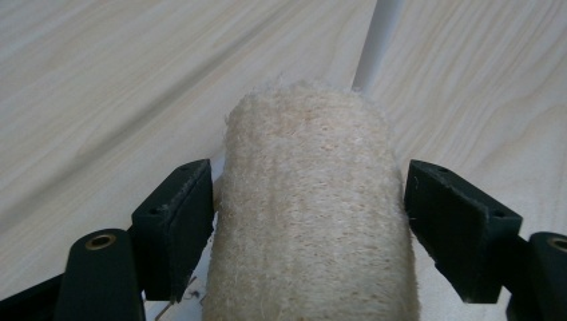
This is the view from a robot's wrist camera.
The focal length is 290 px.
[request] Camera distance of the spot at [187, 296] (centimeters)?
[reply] 10.6 cm
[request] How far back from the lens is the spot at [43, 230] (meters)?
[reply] 0.134 m
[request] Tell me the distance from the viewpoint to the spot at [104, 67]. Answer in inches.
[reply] 6.9 in
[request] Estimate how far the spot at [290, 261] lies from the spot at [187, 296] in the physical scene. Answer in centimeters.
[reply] 6.5 cm
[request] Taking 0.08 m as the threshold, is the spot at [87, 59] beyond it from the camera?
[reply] yep
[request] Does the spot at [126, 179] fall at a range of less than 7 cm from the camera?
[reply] nope
